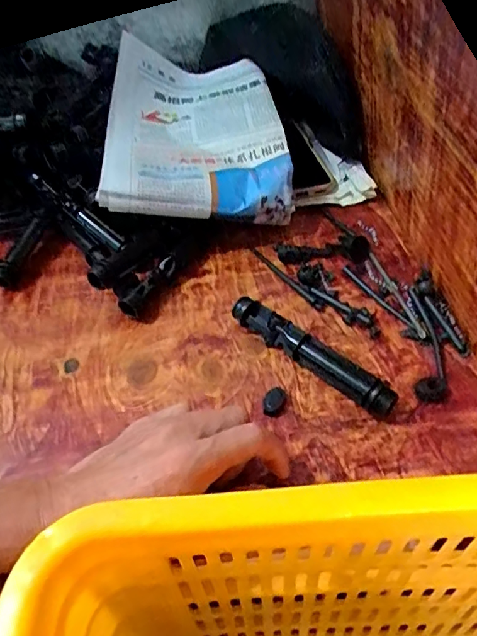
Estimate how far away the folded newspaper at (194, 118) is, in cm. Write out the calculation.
Edges: (101, 168), (293, 167)
Physical size ≈ 20.0 cm
Size in the image = √((293 − 101)² + (168 − 167)²) = 192 px
Focal length ≈ 490 px
Depth = focal length × physical size / size in the image = 490 × 20.0 / 192 = 51.0 cm
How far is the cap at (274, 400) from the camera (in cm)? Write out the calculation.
Edges: (275, 387), (274, 414)
Physical size ≈ 2.0 cm
Size in the image = √((275 − 274)² + (414 − 387)²) = 27 px
Depth = focal length × physical size / size in the image = 490 × 2.0 / 27 = 36.3 cm
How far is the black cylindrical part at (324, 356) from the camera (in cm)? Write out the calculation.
Edges: (234, 304), (393, 407)
Physical size ≈ 14.5 cm
Size in the image = √((393 − 234)² + (407 − 304)²) = 189 px
Depth = focal length × physical size / size in the image = 490 × 14.5 / 189 = 37.6 cm
